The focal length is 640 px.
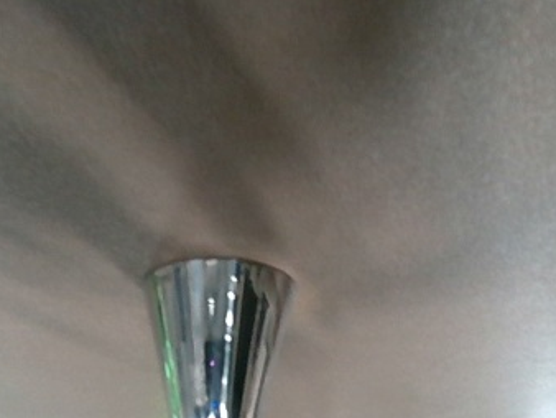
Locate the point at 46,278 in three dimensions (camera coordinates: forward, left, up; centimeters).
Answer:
(16.1, 5.9, -1.8)

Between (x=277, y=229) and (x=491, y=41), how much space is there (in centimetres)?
6.4

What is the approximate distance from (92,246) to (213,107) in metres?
0.060

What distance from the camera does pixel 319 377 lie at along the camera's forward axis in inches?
10.19

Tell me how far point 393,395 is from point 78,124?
0.767 ft

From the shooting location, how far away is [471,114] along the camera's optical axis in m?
0.103

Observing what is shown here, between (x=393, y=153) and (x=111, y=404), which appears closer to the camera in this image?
(x=393, y=153)

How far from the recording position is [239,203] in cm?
12.7

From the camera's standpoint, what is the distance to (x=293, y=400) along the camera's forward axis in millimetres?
300

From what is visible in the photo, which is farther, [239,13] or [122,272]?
[122,272]

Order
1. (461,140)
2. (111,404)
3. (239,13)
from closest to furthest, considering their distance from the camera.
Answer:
(239,13) < (461,140) < (111,404)

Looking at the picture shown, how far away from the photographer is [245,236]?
14.1 cm

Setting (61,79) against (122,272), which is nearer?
(61,79)

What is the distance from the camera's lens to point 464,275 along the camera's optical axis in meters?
0.162

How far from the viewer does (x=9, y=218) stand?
0.132 metres

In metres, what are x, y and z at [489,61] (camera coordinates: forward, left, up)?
(0.092, -0.030, 0.021)

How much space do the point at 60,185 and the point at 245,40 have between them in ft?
0.172

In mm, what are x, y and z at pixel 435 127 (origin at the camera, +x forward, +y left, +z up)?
(106, -26, 13)

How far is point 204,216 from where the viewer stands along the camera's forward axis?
132 millimetres

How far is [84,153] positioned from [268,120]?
0.108 ft

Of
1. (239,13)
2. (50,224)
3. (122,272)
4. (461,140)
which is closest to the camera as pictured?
(239,13)

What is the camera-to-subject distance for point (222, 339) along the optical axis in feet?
0.501

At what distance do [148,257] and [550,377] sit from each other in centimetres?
19.8
